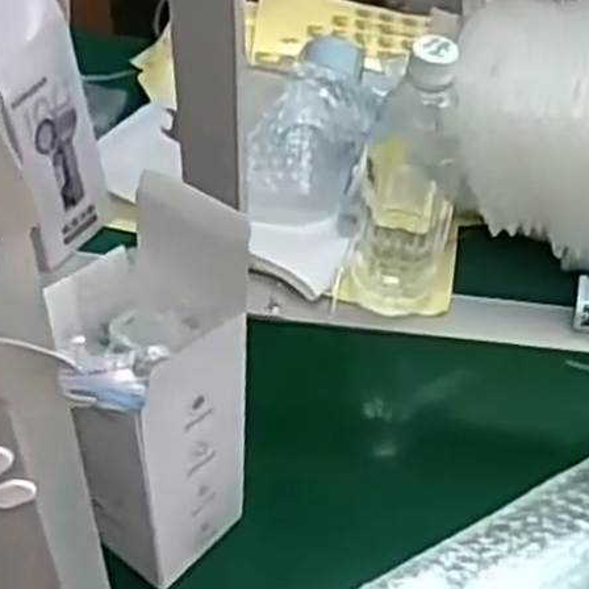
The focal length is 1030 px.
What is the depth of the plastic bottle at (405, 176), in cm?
71.0
